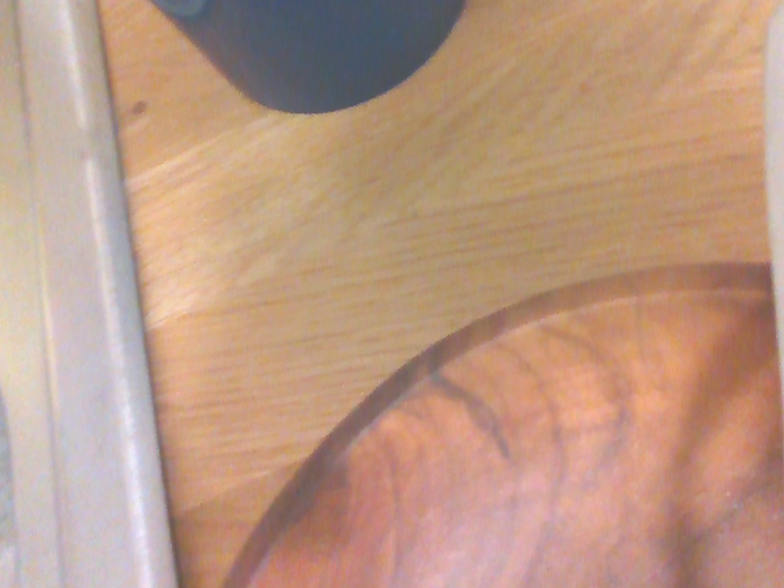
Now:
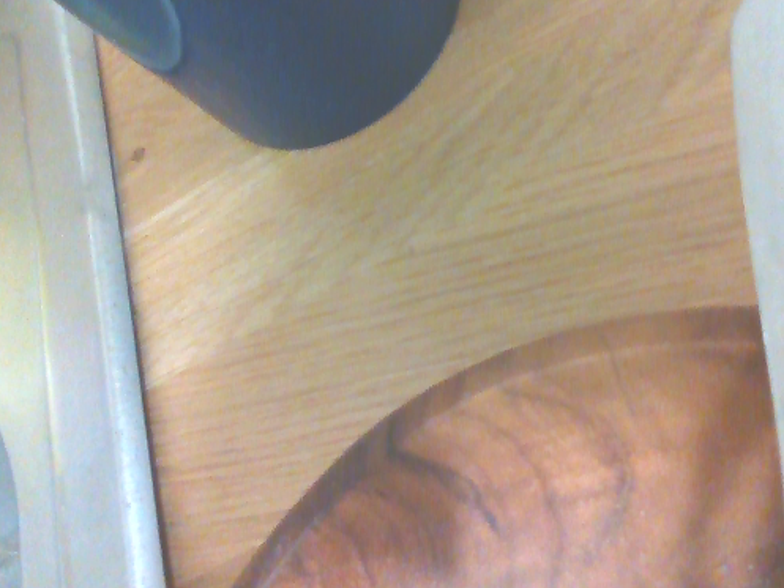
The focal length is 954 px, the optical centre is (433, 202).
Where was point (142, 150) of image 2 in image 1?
[144, 104]
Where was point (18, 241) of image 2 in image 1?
[11, 184]
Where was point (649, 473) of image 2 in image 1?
[646, 410]
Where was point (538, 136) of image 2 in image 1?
[539, 118]
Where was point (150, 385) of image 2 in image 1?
[150, 327]
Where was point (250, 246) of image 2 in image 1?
[255, 202]
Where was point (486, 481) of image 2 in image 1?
[506, 411]
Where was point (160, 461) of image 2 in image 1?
[160, 398]
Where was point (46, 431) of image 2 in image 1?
[41, 365]
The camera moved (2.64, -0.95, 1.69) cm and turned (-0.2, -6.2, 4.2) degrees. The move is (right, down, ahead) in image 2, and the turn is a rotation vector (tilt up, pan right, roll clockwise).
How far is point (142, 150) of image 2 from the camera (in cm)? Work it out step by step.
Match in image 1: (144, 104)
Lens distortion: small
With the camera's turn undone = (144, 104) rotated by (0.2, 6.2, -4.2) degrees = (247, 120)
Parallax in x = 247 − 142 = 105 px
Pixels from centre = 247 − 433 = -186 px
Depth = (focal length × move right − pixels from centre × move ahead) ÷ parallax = (954 × 2.64 − (-186) × 1.69) ÷ 105 = (2518.56 − (-314.34)) ÷ 105 = 2832.9 ÷ 105 = 27.0 cm
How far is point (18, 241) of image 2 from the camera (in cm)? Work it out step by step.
Match in image 1: (11, 184)
Lens distortion: small
With the camera's turn undone = (11, 184) rotated by (0.2, 6.2, -4.2) degrees = (129, 207)
Parallax in x = 129 − 18 = 111 px
Pixels from centre = 129 − 433 = -304 px
Depth = (focal length × move right − pixels from centre × move ahead) ÷ parallax = (954 × 2.64 − (-304) × 1.69) ÷ 111 = (2518.56 − (-513.76)) ÷ 111 = 3032.32 ÷ 111 = 27.3 cm
